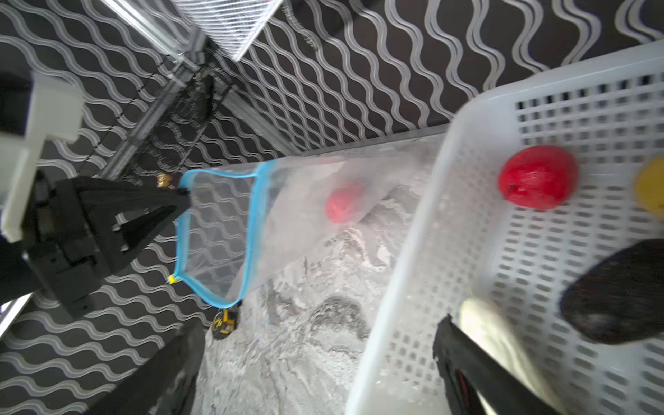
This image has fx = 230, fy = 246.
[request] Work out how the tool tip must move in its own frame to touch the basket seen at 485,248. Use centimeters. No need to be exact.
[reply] Shift 19 centimeters to the right, 7 centimeters down and 15 centimeters forward.
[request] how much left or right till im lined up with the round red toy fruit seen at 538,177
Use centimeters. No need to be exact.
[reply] 21 centimeters to the right, roughly.
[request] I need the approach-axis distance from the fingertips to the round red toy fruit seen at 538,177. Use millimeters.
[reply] About 141 millimeters along the axis.
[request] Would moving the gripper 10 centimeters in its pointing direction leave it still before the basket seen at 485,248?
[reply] Yes
